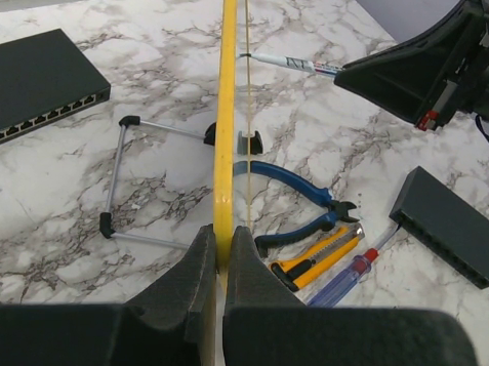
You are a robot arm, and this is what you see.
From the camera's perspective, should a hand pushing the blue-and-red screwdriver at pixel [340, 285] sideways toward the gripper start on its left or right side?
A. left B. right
B
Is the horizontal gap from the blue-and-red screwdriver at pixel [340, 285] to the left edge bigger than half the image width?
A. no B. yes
B
